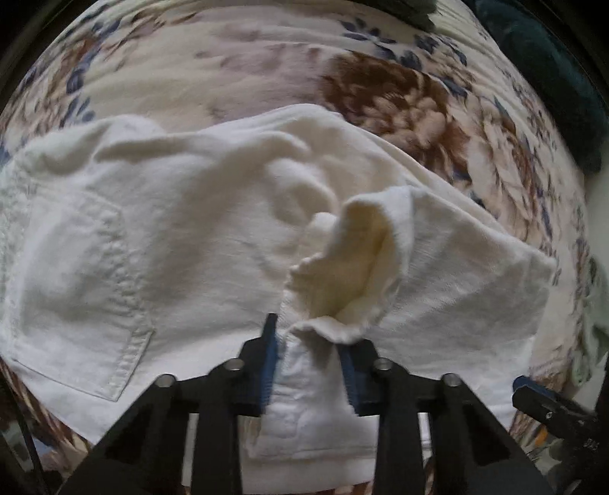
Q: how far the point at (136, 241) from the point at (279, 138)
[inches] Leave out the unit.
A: 4.4
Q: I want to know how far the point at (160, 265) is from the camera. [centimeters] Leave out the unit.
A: 11.7
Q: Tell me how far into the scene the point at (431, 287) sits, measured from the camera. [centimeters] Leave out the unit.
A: 11.2
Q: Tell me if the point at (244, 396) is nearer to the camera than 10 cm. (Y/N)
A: Y
